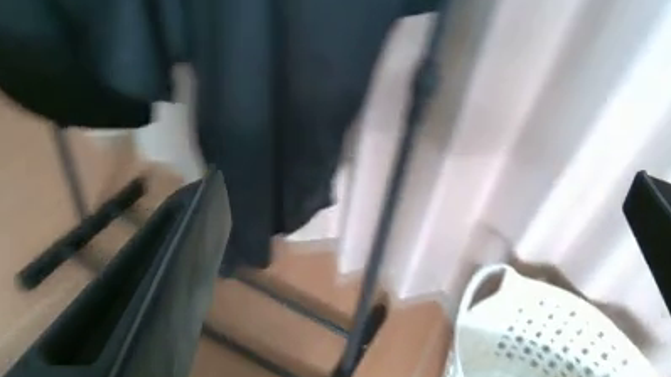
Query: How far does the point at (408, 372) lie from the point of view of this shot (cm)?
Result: Roughly 119.6 cm.
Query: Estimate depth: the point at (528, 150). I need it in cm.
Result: 103.2 cm, roughly.
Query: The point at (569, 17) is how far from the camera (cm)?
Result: Close to 81.7 cm.
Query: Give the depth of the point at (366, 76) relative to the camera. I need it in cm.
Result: Approximately 70.4 cm.
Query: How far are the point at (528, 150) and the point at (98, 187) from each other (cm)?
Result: It's about 106.3 cm.
